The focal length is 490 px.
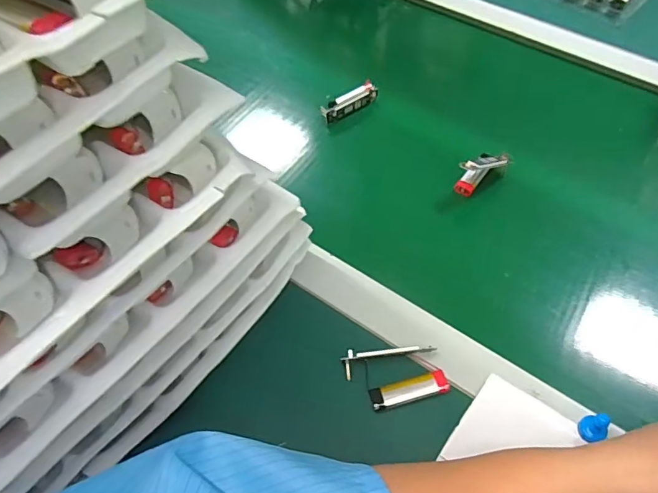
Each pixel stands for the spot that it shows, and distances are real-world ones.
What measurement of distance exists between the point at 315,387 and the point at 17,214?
20.4 cm

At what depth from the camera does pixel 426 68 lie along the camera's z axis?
1.381 metres

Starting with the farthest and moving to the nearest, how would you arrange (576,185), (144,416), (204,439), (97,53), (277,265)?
1. (576,185)
2. (277,265)
3. (144,416)
4. (204,439)
5. (97,53)

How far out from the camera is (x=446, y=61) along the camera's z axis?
4.430ft

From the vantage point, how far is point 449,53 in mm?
1336

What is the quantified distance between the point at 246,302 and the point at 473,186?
248mm

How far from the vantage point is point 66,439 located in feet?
0.856

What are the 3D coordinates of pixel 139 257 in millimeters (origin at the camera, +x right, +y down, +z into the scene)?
(-85, 6, 239)

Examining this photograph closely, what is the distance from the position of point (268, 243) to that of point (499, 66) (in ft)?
3.846

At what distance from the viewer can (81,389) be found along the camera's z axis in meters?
0.255

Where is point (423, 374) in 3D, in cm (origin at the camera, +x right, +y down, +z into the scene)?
(6.9, 9.3, 34.2)

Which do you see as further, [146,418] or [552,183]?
[552,183]

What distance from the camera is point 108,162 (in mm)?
247

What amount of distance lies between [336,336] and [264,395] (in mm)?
66

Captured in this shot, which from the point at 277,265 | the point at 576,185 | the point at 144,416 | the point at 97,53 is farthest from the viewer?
the point at 576,185

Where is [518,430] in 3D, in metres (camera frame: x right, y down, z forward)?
(0.127, 0.122, 0.303)

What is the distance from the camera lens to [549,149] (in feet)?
4.249

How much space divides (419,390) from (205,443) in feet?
0.500

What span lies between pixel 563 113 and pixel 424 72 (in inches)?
15.49

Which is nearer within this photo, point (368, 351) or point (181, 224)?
point (181, 224)

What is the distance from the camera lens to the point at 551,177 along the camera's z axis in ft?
4.300

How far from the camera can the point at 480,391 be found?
331 millimetres

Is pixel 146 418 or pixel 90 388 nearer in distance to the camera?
pixel 90 388
